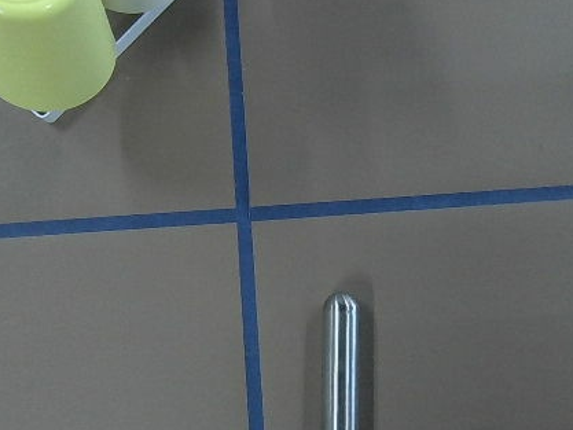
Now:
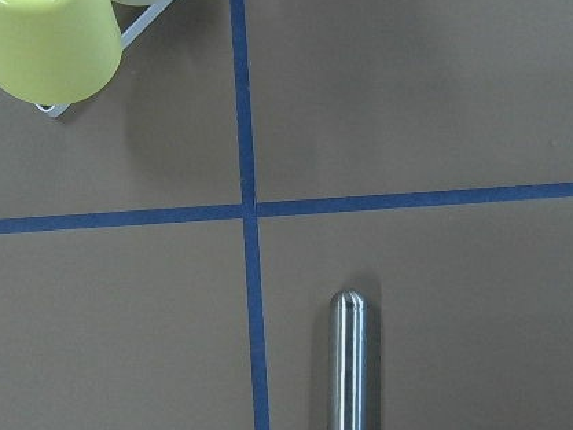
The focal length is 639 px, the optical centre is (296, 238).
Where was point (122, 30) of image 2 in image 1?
[117, 38]
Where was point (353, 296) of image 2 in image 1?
[346, 299]
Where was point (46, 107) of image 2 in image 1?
[41, 113]
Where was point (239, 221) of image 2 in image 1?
[233, 225]
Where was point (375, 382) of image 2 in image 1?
[368, 384]
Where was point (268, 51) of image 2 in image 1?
[262, 57]
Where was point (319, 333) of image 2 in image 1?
[313, 335]
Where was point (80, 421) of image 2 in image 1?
[76, 423]
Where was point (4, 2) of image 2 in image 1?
out of view
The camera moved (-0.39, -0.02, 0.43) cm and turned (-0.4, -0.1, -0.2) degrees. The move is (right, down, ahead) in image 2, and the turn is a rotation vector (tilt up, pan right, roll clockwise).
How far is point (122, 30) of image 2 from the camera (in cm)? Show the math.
In image 1: (117, 38)
Lens distortion: small
With the camera's turn undone = (117, 38) rotated by (0.4, 0.1, 0.2) degrees = (119, 33)
Shift in x = 119 - 122 = -3 px, too small to triangulate
Depth by eye: about 43.0 cm
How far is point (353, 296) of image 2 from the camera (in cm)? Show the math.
In image 1: (346, 299)
Lens distortion: small
With the camera's turn undone = (346, 299) rotated by (0.4, 0.1, 0.2) degrees = (347, 295)
Shift in x = 347 - 353 = -6 px, too small to triangulate
Depth by eye: about 40.8 cm
